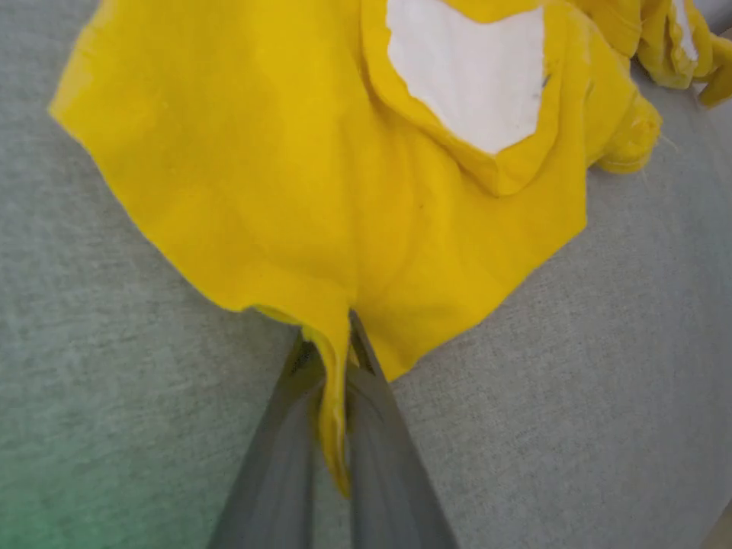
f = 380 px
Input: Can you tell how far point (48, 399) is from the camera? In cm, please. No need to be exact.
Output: 6
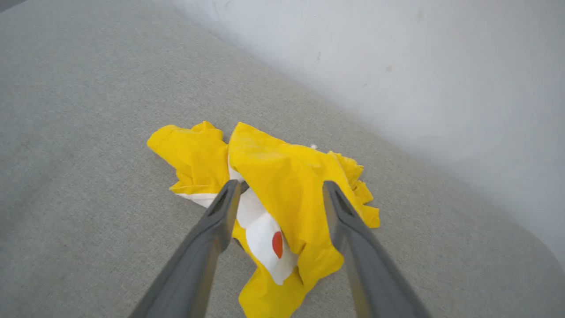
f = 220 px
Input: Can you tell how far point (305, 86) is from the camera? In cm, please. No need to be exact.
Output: 49
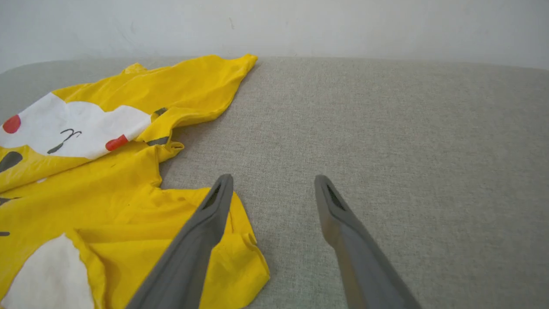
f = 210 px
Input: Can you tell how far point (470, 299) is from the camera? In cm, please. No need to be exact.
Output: 13
